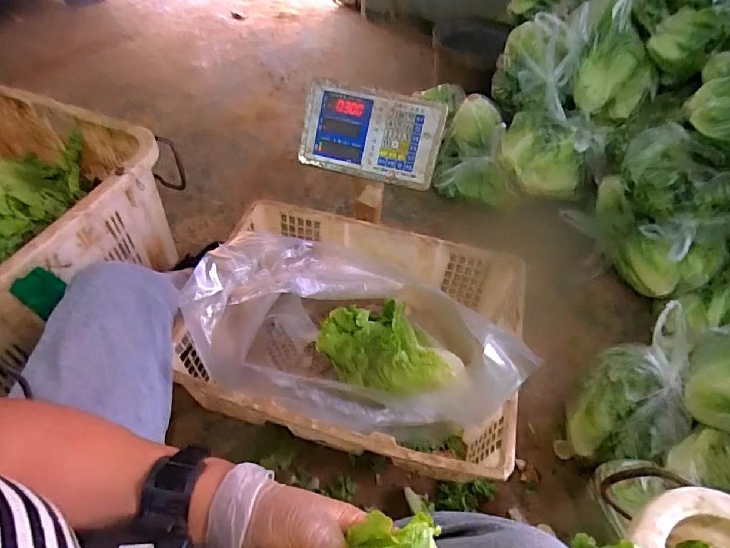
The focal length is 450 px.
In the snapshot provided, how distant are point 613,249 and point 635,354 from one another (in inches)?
13.68

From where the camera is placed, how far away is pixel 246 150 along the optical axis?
4.106 ft

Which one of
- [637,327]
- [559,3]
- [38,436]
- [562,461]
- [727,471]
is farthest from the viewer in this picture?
[559,3]

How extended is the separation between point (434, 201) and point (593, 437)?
0.65 m

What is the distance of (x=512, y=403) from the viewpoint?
0.58 metres

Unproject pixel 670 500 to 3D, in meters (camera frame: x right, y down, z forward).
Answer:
(0.272, 0.200, 0.403)

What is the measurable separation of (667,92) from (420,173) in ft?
2.46

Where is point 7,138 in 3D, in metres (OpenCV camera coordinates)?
(-0.684, -0.260, 0.870)

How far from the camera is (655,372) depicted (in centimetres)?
72.8

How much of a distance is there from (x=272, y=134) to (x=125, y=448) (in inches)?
43.14

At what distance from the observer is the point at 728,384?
61.5cm

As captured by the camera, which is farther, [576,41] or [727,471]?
[576,41]

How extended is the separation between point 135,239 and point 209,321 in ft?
1.23

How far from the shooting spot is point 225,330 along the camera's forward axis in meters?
0.65

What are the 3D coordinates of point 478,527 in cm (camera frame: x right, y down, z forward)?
(9.4, 20.9, 37.5)

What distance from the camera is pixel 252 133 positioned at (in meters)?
1.30

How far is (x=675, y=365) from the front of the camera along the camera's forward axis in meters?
0.72

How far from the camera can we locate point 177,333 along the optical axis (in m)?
0.61

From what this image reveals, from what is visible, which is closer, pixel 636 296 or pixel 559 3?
pixel 636 296

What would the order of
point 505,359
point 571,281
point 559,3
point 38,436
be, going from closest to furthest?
1. point 38,436
2. point 505,359
3. point 571,281
4. point 559,3

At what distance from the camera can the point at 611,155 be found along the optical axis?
1.07 metres

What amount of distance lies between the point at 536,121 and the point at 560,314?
47.5cm

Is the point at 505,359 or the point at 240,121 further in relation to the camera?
the point at 240,121
